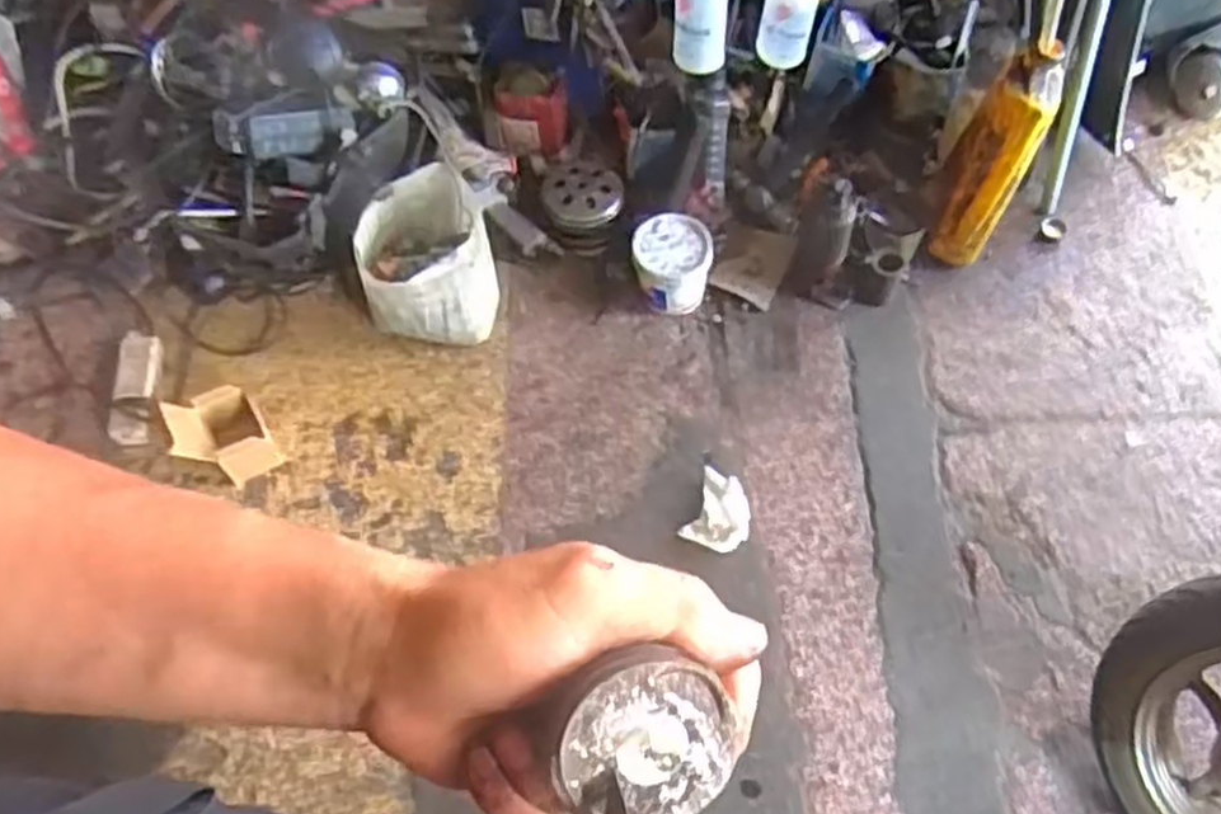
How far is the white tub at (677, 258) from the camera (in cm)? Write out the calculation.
Endpoints: (673, 212), (673, 317)
Real span ≈ 16.3 cm
Span in pixels = 317 - 212 = 105 px
Focal length ≈ 990 px
Distance from the camera = focal length * real span / span in pixels = 990 * 16.3 / 105 = 153.7 cm
